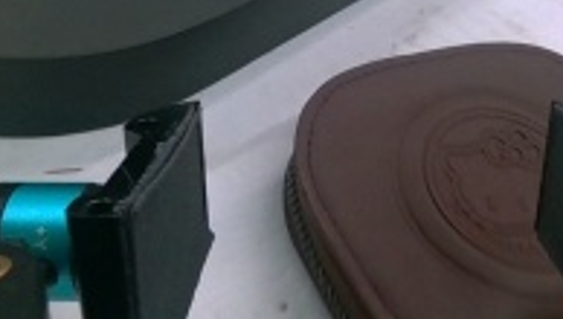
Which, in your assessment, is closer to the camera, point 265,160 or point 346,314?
point 346,314

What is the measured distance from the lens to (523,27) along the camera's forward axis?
242 millimetres

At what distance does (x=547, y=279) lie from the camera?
0.469 feet

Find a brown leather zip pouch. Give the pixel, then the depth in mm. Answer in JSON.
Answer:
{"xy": [459, 216], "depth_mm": 149}

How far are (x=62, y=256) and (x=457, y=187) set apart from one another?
0.333 feet

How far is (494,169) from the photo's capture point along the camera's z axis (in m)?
0.159

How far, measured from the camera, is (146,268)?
8.0 centimetres

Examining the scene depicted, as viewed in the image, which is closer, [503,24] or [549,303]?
[549,303]

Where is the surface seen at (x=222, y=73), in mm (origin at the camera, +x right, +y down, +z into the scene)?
(-18, -26, 190)

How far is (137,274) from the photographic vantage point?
7.8cm

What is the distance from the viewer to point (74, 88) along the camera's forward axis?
0.157m

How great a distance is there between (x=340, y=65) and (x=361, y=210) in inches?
2.96

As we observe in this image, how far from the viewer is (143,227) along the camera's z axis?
79 mm

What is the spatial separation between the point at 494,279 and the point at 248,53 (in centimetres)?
9.8

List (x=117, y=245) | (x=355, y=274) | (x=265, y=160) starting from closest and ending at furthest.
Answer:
(x=117, y=245), (x=355, y=274), (x=265, y=160)

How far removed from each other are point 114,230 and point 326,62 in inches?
5.61

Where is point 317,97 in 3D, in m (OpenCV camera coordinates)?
(0.010, -0.016, 0.162)

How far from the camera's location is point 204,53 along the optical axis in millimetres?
174
